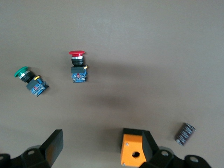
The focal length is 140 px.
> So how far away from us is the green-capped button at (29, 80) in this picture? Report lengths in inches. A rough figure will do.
Estimated at 14 in.
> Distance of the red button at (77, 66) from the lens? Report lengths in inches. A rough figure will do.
Its depth is about 13 in.
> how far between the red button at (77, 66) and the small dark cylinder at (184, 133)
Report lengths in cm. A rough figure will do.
Around 36 cm, point to point.
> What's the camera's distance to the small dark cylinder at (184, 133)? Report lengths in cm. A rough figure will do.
It's about 39 cm away.
